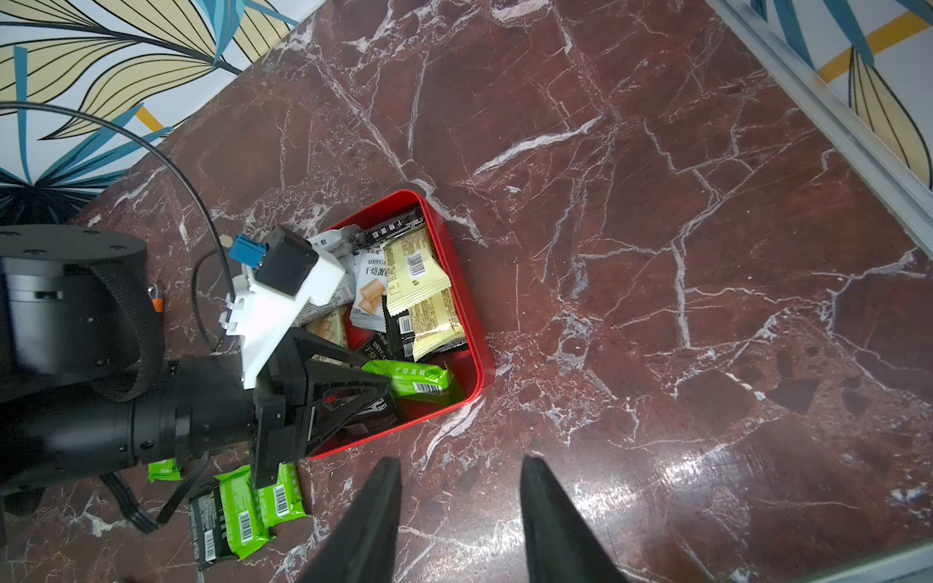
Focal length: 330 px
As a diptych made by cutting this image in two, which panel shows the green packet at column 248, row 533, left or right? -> left
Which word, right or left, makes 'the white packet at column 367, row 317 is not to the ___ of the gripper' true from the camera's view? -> right
